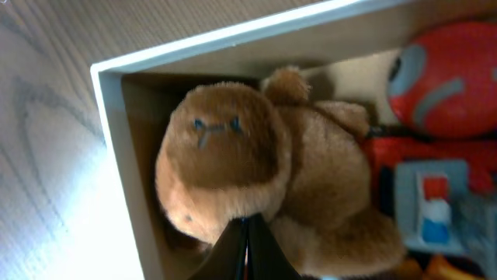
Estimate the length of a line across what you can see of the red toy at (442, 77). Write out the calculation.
Actual span: about 5.3 cm
Edges: (442, 26), (442, 137)
Span in the image = 137 - 26 = 111 px
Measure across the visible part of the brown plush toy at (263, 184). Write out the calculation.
Actual span: about 9.5 cm
Edges: (162, 206), (367, 163)
Span in the image = sqrt((367 - 162)^2 + (206 - 163)^2) = 209 px
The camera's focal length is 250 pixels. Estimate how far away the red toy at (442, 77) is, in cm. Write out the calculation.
Distance from the camera = focal length * actual span / span in the image = 250 * 5.3 / 111 = 11.9 cm
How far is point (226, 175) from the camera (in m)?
0.09
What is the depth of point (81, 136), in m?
0.20
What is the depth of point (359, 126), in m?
0.14
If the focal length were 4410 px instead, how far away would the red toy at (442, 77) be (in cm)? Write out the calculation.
Distance from the camera = focal length * actual span / span in the image = 4410 * 5.3 / 111 = 210.6 cm
